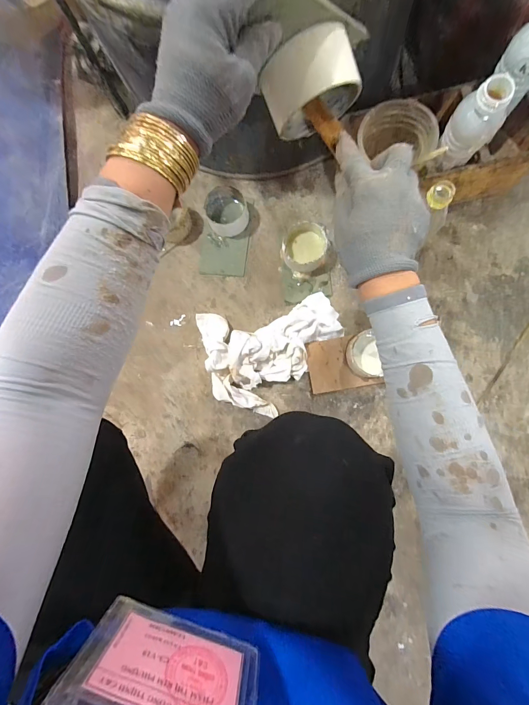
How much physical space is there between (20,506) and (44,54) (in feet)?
3.438

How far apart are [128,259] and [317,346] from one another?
436 mm

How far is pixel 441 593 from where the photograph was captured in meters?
0.216

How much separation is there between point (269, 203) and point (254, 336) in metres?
0.291

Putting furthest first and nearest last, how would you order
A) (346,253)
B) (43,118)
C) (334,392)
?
(43,118)
(334,392)
(346,253)

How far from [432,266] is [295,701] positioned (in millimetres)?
644

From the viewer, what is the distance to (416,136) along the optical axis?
50.9cm

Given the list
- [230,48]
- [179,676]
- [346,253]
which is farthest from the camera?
[346,253]

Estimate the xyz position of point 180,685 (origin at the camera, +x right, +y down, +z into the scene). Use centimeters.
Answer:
(-4.6, 18.0, 17.1)

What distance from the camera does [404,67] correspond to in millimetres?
664

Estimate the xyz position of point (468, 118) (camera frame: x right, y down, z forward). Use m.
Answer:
(0.275, -0.315, 0.426)

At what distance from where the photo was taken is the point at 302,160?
63.2 centimetres

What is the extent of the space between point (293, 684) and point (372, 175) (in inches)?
14.75

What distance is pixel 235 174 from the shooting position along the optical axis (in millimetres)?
669

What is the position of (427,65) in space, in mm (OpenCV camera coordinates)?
(328, -579, 638)

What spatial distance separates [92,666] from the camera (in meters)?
0.168

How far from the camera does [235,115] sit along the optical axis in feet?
0.779

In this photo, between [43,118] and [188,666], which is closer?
[188,666]

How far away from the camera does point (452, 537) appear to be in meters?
0.239

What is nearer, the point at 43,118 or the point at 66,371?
the point at 66,371

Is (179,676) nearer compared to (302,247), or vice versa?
(179,676)

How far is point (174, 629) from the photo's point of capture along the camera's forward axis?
8.04 inches

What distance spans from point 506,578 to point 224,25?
402 millimetres
